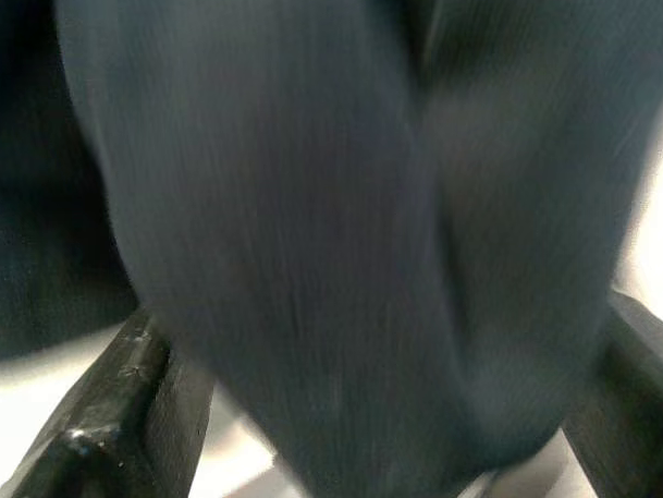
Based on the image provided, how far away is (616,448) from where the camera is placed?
0.07 m

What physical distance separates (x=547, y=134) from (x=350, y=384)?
0.144 feet

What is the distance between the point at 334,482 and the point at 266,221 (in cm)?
3.9

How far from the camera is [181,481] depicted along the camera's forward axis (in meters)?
0.07

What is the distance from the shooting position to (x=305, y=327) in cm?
6.1

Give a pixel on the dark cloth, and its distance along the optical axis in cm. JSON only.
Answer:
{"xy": [338, 257], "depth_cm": 5.7}

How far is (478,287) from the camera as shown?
63 mm

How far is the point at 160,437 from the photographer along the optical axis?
65 mm

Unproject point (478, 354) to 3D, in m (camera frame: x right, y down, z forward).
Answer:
(0.021, 0.015, 0.063)

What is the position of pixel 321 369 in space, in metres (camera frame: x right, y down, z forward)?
(-0.001, 0.017, 0.063)

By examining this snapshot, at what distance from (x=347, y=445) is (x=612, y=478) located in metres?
0.04

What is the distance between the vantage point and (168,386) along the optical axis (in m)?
0.07

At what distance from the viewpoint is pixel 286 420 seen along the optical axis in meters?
0.07

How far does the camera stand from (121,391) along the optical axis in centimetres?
6.1
